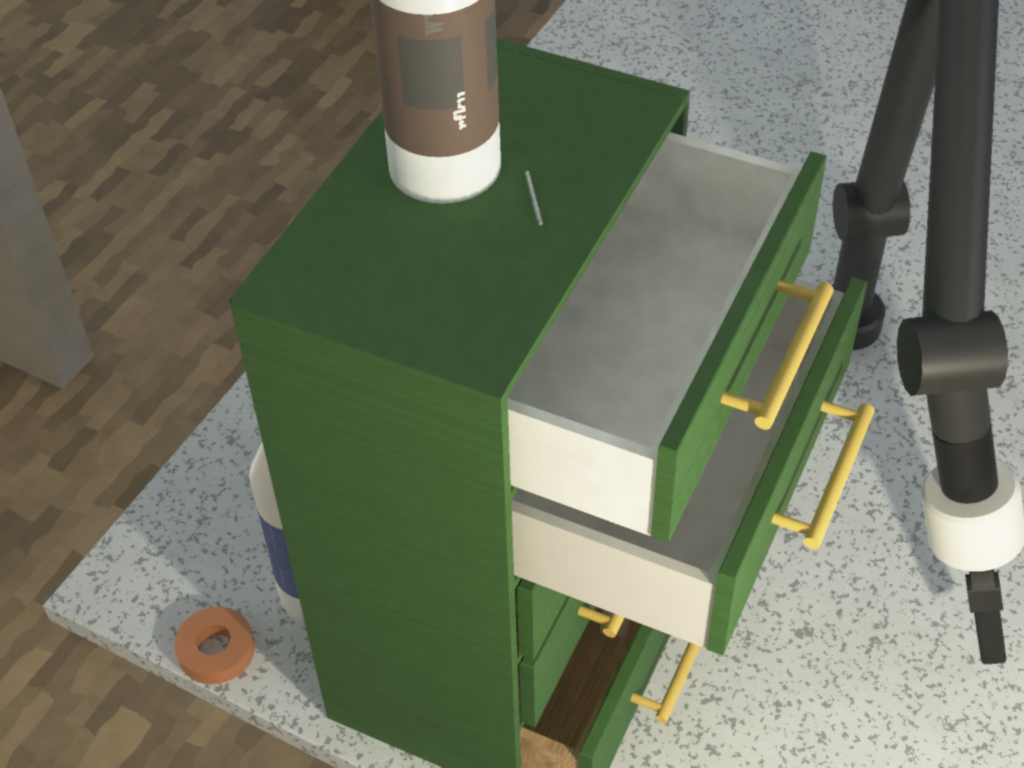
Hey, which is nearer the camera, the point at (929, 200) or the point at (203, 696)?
the point at (929, 200)

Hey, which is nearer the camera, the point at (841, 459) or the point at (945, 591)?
the point at (841, 459)

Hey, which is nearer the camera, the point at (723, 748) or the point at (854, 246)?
the point at (723, 748)

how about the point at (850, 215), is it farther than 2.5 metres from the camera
no

